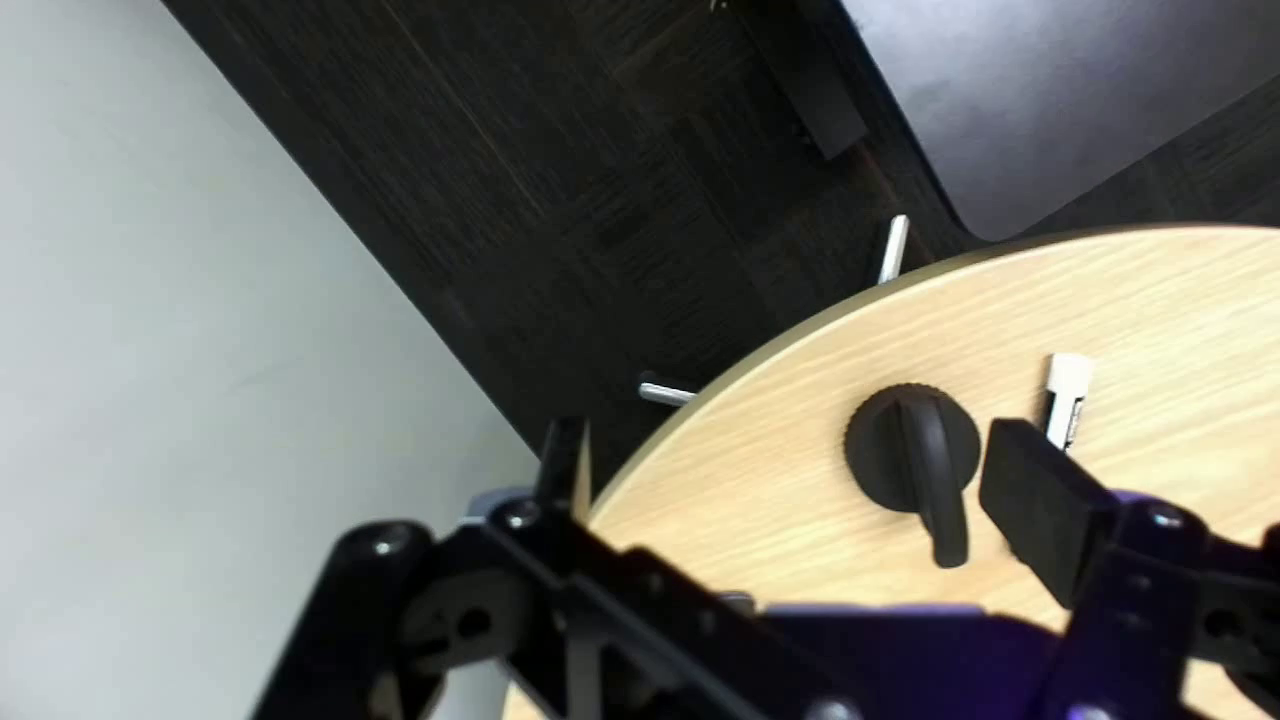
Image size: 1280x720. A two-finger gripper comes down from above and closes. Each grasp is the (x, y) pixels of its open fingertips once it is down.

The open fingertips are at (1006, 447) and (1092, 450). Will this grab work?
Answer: No

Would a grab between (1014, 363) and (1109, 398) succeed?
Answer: Yes

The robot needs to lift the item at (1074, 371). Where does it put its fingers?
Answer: [[1022, 387], [1092, 396]]

